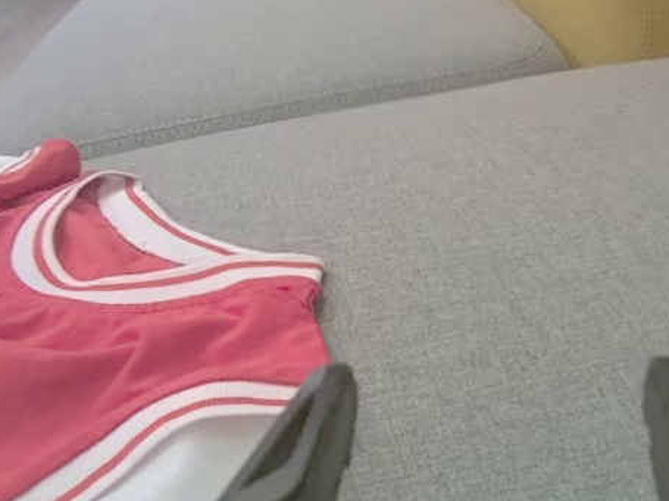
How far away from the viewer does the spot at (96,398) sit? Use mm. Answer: around 236 mm
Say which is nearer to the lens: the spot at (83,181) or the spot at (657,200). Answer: the spot at (657,200)
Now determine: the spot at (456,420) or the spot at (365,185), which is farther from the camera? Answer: the spot at (365,185)
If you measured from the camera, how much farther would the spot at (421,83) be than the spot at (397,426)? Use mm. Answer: around 413 mm
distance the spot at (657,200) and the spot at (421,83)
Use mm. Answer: around 361 mm
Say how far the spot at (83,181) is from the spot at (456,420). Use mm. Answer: around 234 mm
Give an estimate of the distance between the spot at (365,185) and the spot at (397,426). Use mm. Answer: around 156 mm
